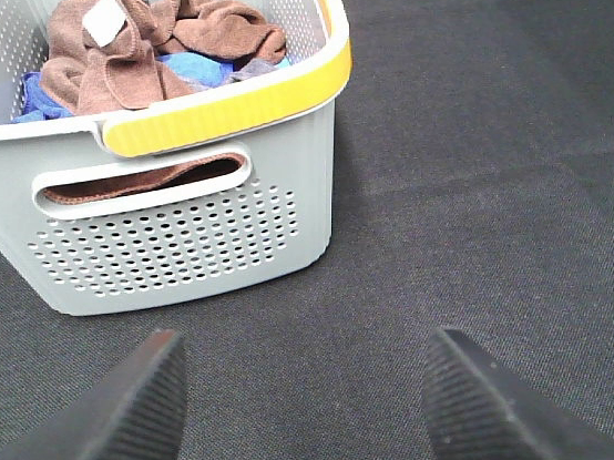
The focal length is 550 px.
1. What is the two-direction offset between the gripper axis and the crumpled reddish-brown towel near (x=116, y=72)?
Left: 5.5 in, then up: 1.2 in
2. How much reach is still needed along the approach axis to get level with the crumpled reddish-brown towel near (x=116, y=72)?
13.5 in
